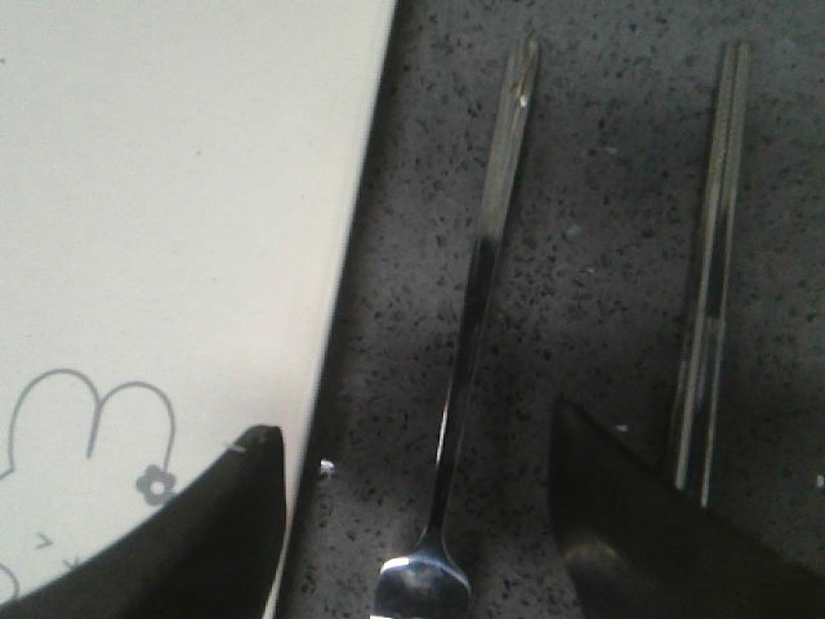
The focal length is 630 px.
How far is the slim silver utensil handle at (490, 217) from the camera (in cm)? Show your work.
Real span ≈ 13.9 cm
Endpoints: (427, 531), (526, 40)
Span in the image = √((526 − 427)² + (531 − 40)²) = 501 px
Depth = focal length × real span / span in the image = 630 × 13.9 / 501 = 17.5 cm
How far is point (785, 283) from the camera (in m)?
0.172
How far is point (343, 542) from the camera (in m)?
0.176
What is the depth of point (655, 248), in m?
0.174
